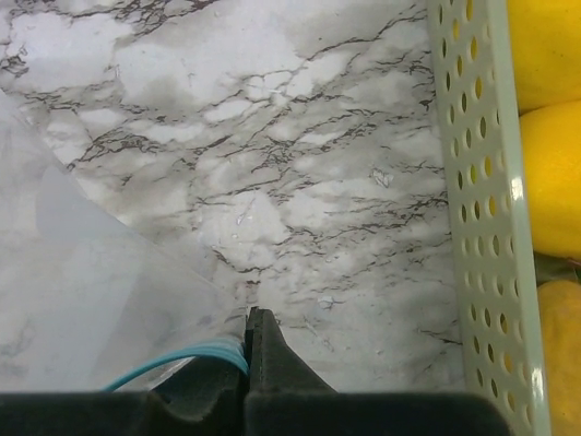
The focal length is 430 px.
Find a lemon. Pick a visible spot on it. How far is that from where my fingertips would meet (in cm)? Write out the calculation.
Where the fingertips would meet: at (256, 321), depth ≈ 14.9 cm
Lemon: at (569, 139), depth ≈ 15.3 cm
Forward = object depth − fingertip depth = 15.3 − 14.9 = 0.4 cm
Right of the fingertips ≈ 11.3 cm
Down from the fingertips ≈ -6.5 cm
Total distance = √(forward² + right² + down²) = √(0.4² + 11.3² + (-6.5)²) = 13.0 cm
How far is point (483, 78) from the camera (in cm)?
15.0
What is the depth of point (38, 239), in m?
0.227
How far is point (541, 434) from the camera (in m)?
0.136
